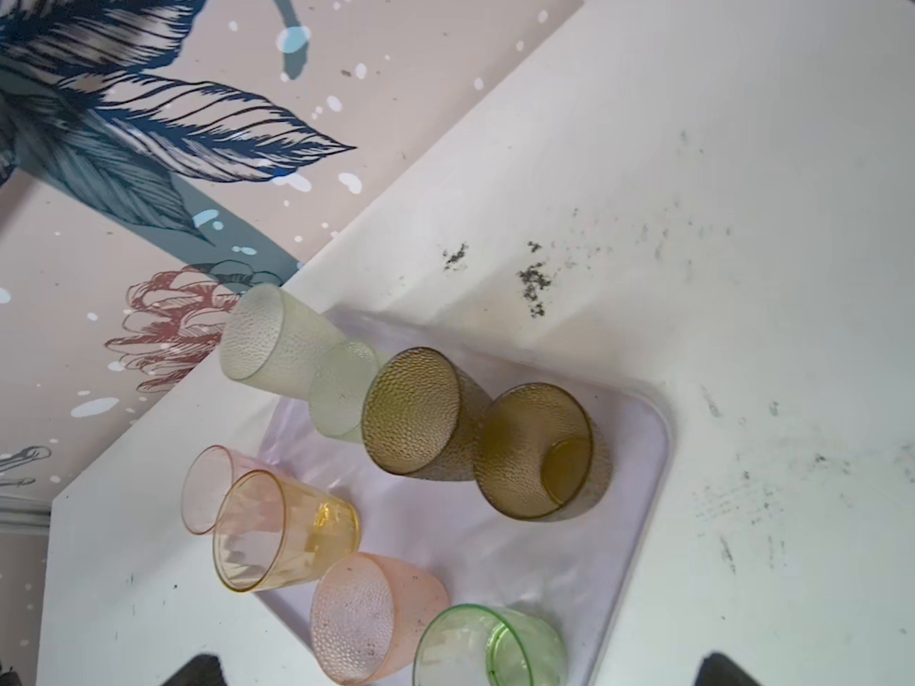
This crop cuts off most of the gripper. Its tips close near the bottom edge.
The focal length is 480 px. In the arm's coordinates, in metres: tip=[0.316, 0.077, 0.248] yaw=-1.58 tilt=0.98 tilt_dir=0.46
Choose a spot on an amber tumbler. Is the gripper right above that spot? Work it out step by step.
Amber tumbler: pixel (426, 404)
Spot straight below the gripper: (681, 623)
Offset right in the picture ~ -0.107 m
Offset up in the picture ~ 0.118 m
Picture right, in the arm's axes = (cos(yaw), sin(yaw)) = (cos(-1.58), sin(-1.58)) = (-0.009, -1.000)
Picture up, in the arm's axes = (-sin(yaw), cos(yaw)) = (1.000, -0.009)
Move = offset right * picture right + offset up * picture up = -0.107 * (-0.009, -1.000) + 0.118 * (1.000, -0.009) = (0.119, 0.106) m
Target = tip + move = (0.316, 0.077) + (0.119, 0.106) = (0.435, 0.183) m
Length of the move = sqrt(0.119**2 + 0.106**2) = 0.159 m
Lined up (within 0.02 m)? 0.159 >= 0.02, so no
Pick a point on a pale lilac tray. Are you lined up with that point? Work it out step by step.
Pale lilac tray: pixel (549, 569)
Spot straight below the gripper: (681, 623)
Offset right in the picture ~ -0.077 m
Offset up in the picture ~ 0.031 m
Picture right, in the arm's axes = (cos(yaw), sin(yaw)) = (cos(-1.58), sin(-1.58)) = (-0.009, -1.000)
Picture up, in the arm's axes = (-sin(yaw), cos(yaw)) = (1.000, -0.009)
Move = offset right * picture right + offset up * picture up = -0.077 * (-0.009, -1.000) + 0.031 * (1.000, -0.009) = (0.032, 0.077) m
Target = tip + move = (0.316, 0.077) + (0.032, 0.077) = (0.348, 0.154) m
Length of the move = sqrt(0.032**2 + 0.077**2) = 0.083 m
Lined up (within 0.02 m)? 0.083 >= 0.02, so no
